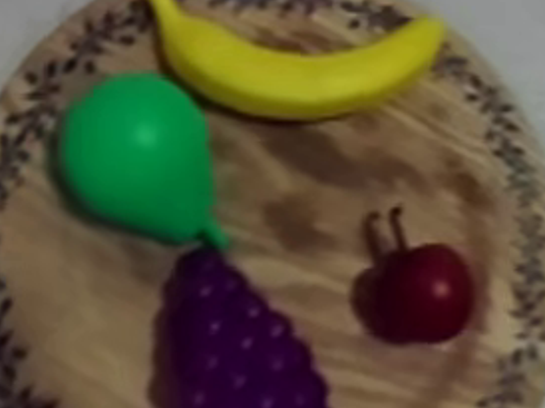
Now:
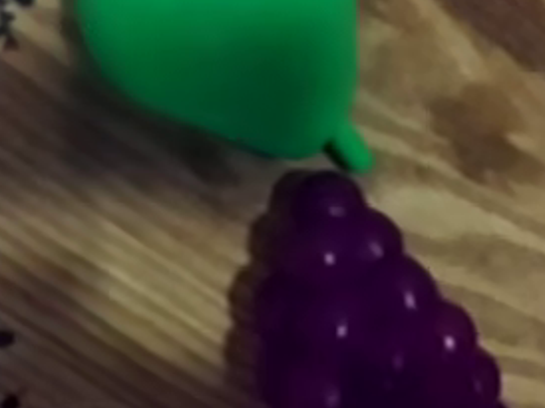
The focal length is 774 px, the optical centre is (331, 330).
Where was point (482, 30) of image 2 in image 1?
[292, 162]
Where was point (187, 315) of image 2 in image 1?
[129, 338]
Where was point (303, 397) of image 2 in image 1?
[195, 362]
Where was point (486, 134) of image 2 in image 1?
[299, 224]
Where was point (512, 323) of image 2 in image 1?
[327, 335]
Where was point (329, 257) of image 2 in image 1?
[204, 291]
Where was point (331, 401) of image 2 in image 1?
[210, 362]
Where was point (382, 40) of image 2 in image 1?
[230, 173]
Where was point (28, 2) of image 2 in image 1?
[26, 159]
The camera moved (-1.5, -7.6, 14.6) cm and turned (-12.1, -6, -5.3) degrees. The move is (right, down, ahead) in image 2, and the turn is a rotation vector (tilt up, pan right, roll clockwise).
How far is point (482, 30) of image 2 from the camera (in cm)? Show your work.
Match in image 1: (292, 162)
Lens distortion: too large to triangulate
Depth by eye ≈ 22.3 cm
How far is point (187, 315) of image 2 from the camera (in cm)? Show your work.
Match in image 1: (129, 338)
Lens distortion: small
Without the rotation = (129, 338) rotated by (12.1, 6, 5.3) degrees = (218, 159)
Shift in y = 159 - 315 = -156 px
Pixels from centre = 159 - 330 = -171 px
Depth = (focal length * move down - pixels from centre * move ahead) / shift = (774 * (-7.6) - (-171) * 14.6) / (-156) = (-5882.4 - (-2496.6)) / (-156) = -3385.8 / (-156) = 21.7 cm
